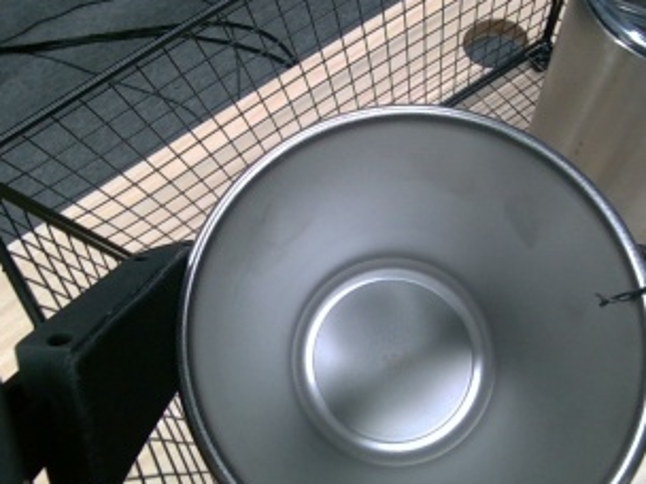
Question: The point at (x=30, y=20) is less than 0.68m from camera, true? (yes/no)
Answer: no

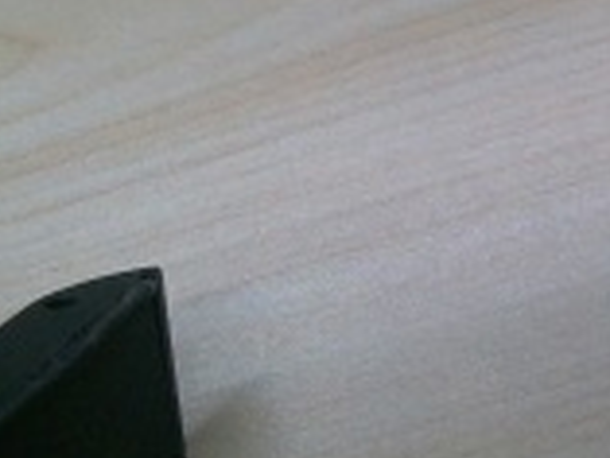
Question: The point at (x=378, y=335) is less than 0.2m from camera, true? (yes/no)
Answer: yes

